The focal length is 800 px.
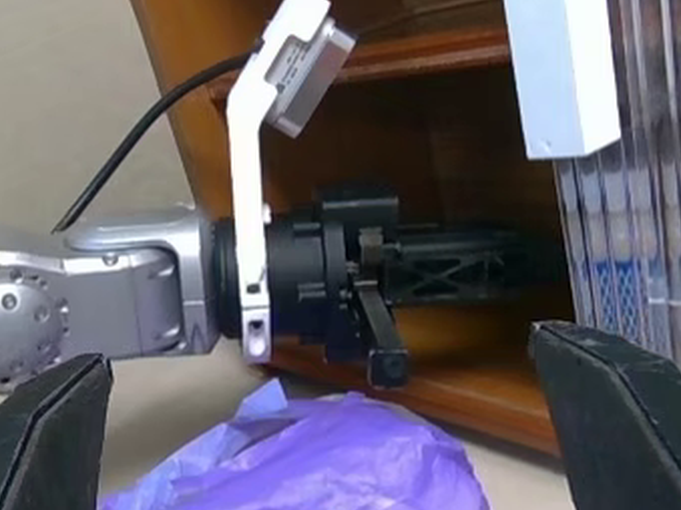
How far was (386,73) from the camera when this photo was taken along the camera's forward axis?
27.8 cm

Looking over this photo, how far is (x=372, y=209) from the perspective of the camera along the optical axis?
0.948 feet

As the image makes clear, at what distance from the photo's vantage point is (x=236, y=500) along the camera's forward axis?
0.797 feet

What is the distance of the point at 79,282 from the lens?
260 mm

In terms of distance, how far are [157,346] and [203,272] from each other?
1.29 inches

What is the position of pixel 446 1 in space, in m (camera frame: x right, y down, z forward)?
(0.058, -0.142, 0.464)

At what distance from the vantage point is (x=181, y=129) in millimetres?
383

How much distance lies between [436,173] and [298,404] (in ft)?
0.836

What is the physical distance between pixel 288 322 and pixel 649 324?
4.58 inches

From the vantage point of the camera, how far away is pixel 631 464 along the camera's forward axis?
0.084 metres

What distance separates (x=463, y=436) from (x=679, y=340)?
11.5 cm

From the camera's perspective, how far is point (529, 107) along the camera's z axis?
0.233 meters

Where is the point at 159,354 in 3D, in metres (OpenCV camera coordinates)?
(-0.067, 0.037, 0.286)

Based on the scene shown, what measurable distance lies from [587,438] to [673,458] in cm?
2.0

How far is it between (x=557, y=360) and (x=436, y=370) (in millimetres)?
250

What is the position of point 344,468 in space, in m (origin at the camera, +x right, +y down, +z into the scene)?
(0.001, 0.067, 0.246)

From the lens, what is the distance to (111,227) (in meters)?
0.272

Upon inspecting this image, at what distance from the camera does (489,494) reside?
1.019 feet
